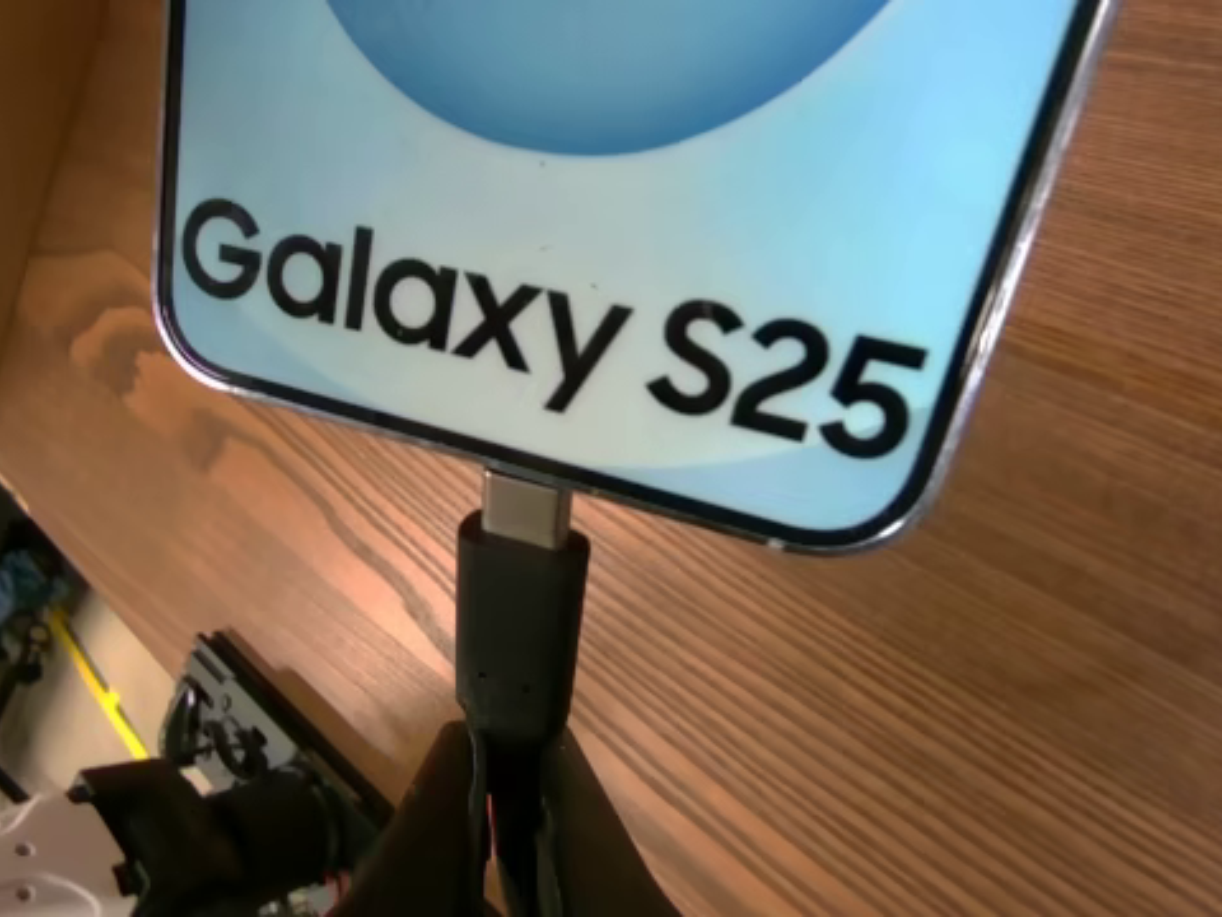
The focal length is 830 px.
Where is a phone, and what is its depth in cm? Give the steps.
Position in the image: (604, 240)
Opposite edges: (156, 276), (1017, 276)
Size in pixels = 1017 - 156 = 861 px
Real size ≈ 6.9 cm
Distance = focal length × real size / size in pixels = 830 × 6.9 / 861 = 6.7 cm
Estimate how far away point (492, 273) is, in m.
0.066
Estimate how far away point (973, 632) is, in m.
0.315
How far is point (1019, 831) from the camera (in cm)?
30.3
